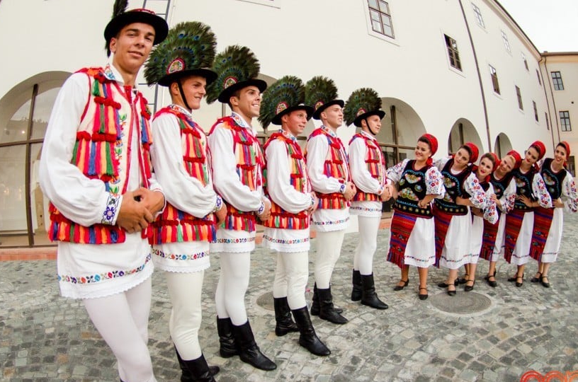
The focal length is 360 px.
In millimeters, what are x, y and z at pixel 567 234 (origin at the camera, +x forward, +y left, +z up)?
(8700, -6811, -1071)

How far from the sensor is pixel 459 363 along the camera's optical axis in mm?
2875

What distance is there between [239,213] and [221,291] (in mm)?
709

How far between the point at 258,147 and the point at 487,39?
17152 mm

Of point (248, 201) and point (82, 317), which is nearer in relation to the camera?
point (248, 201)

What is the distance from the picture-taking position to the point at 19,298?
4750mm

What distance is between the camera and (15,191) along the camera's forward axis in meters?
10.1

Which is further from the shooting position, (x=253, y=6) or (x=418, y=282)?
(x=253, y=6)

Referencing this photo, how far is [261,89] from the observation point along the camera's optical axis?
3.01 m

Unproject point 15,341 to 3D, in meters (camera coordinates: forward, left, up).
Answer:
(3.43, 2.56, -1.42)

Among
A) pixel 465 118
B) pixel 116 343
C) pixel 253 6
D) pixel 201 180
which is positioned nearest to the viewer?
pixel 116 343

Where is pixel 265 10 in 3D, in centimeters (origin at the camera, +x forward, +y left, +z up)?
(900, 55, 438)

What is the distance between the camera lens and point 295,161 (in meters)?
3.27

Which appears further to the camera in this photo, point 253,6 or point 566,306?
point 253,6

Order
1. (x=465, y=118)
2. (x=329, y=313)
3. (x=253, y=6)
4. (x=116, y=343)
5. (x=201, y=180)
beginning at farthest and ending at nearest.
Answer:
(x=465, y=118)
(x=253, y=6)
(x=329, y=313)
(x=201, y=180)
(x=116, y=343)

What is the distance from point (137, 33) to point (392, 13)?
10952mm

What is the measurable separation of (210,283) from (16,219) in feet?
25.4

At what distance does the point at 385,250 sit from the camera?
7507mm

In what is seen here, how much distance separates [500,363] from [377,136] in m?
9.94

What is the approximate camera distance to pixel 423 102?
37.2 feet

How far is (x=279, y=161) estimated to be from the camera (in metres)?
3.08

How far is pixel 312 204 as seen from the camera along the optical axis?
3199 mm

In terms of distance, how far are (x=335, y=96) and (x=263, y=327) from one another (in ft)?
8.69
